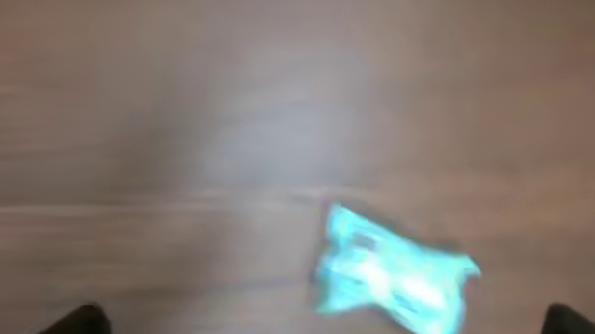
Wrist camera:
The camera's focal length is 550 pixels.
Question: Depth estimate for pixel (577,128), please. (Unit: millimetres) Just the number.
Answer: 513

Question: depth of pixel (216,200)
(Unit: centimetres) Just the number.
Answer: 45.3

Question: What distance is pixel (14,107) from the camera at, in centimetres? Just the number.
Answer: 42.9

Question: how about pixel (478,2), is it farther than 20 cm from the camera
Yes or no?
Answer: yes

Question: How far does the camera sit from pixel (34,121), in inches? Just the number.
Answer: 17.0

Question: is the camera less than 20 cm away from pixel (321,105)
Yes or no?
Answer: no

